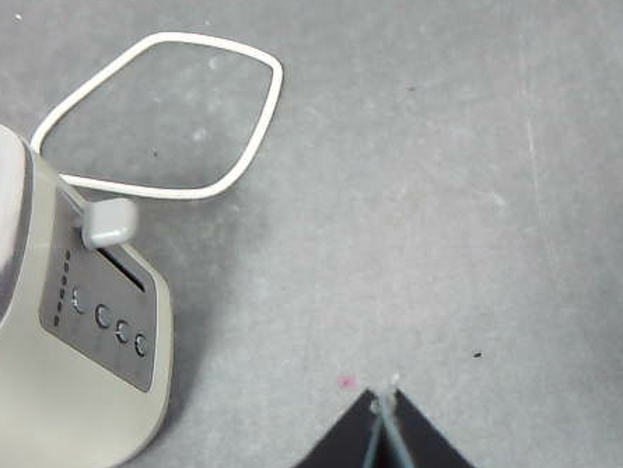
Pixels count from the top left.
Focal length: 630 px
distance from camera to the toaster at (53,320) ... 303mm
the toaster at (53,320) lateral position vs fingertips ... left: 162mm
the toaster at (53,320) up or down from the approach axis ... down
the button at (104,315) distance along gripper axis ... 199mm
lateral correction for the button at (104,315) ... left
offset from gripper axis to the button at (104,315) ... left: 157mm; down: 71mm
